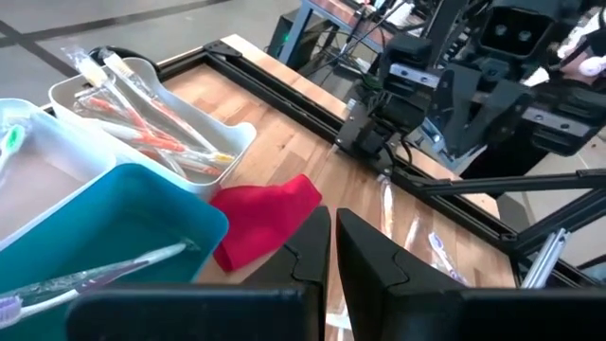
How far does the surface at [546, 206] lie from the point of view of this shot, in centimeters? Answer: Its depth is about 254.3 centimeters.
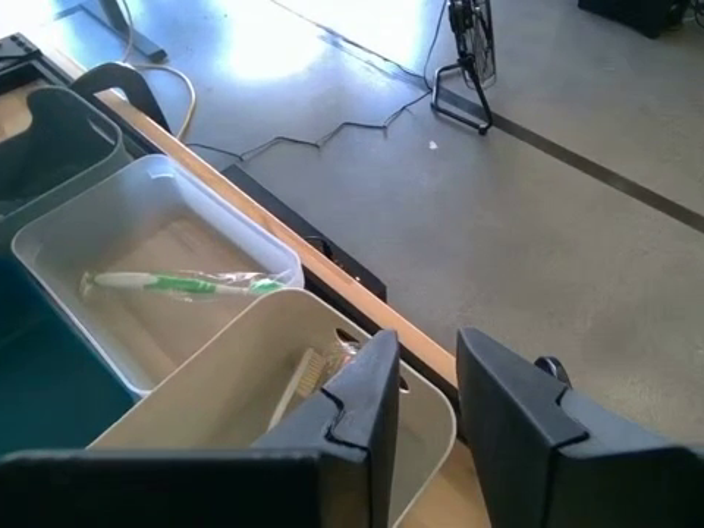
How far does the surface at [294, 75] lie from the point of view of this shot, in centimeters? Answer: Its depth is about 213.5 centimeters.
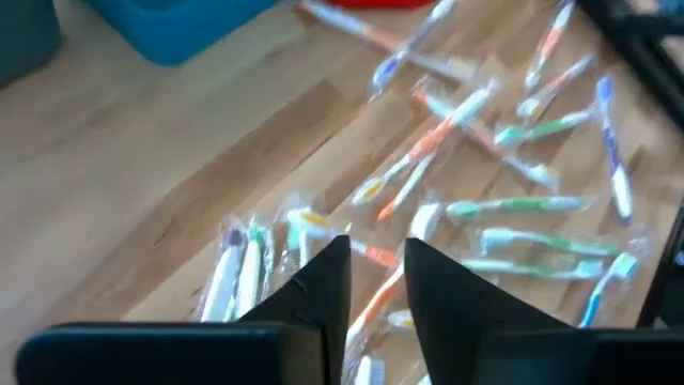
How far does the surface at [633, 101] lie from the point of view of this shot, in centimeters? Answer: Its depth is about 46.3 centimeters.
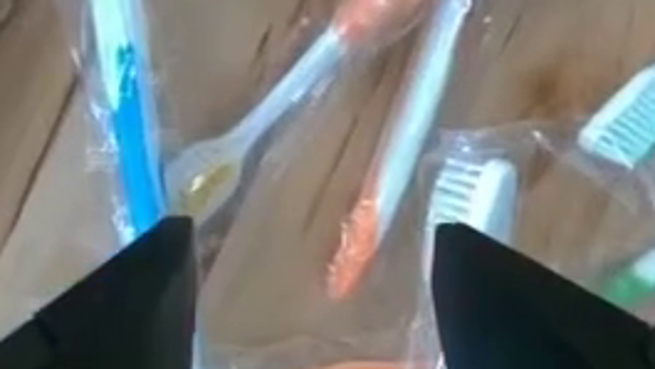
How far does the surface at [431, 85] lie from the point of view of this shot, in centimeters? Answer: Its depth is about 19.1 centimeters.
